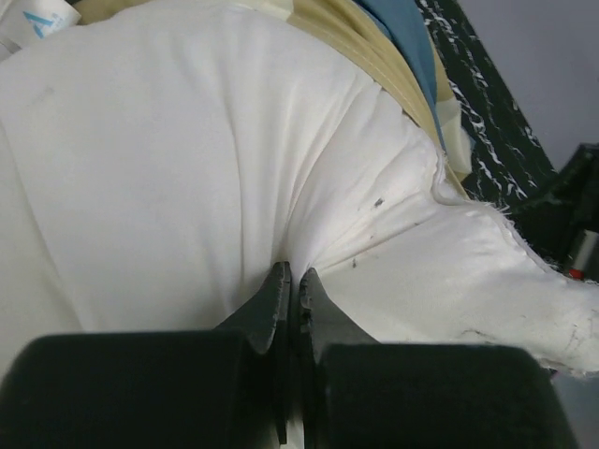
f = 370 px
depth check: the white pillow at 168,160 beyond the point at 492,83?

No.

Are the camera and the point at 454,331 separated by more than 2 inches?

Yes.

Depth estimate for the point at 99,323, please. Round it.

Around 0.13 metres.

